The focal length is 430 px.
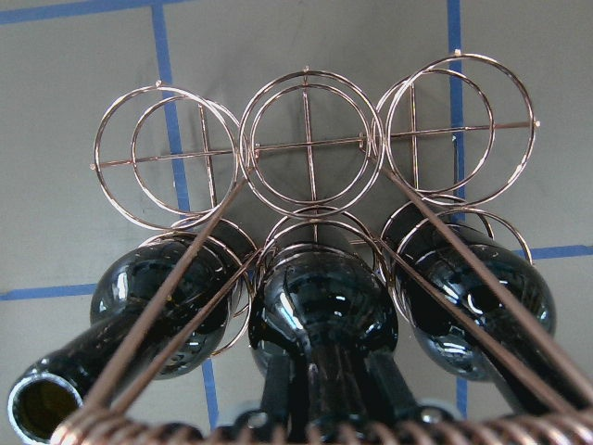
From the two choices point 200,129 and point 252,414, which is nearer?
point 252,414

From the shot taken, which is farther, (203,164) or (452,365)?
(203,164)

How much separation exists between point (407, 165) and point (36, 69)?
1.053 ft

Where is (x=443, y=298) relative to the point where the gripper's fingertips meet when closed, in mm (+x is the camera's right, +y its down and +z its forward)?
(61, -20, 58)

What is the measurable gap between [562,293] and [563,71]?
0.625ft

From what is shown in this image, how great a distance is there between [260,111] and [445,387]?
30.2cm

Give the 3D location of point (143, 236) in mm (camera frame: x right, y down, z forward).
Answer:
(-142, 15, 382)

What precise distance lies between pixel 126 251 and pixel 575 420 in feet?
1.181

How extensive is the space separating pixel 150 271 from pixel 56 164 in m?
0.221

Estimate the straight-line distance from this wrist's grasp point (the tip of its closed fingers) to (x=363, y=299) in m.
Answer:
0.039

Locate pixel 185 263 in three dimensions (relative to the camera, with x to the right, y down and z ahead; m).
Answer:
(-0.059, 0.022, 0.216)

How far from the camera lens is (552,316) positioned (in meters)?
0.206

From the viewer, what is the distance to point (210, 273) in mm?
232

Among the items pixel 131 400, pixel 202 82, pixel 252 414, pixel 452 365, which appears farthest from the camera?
pixel 202 82

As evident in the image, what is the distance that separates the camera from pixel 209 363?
1.328 ft

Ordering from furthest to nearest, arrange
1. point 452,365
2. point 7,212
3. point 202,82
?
point 7,212
point 202,82
point 452,365

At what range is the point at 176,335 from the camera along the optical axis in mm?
193

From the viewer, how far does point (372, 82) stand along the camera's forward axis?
35.0 cm

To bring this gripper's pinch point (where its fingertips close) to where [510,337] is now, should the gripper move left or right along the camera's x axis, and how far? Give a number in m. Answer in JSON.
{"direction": "right", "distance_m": 0.077}

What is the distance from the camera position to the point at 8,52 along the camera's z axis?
0.354 meters

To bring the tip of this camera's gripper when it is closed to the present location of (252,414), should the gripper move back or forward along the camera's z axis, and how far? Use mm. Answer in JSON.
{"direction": "back", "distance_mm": 40}

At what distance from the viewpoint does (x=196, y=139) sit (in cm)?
36.4

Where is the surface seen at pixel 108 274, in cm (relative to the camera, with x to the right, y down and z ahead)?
(-10.0, 2.9, 22.1)

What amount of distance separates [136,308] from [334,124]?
22.7 cm

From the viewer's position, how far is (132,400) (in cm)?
15.6

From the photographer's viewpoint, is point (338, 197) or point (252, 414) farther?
point (338, 197)

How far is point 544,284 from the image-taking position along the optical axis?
0.208 metres
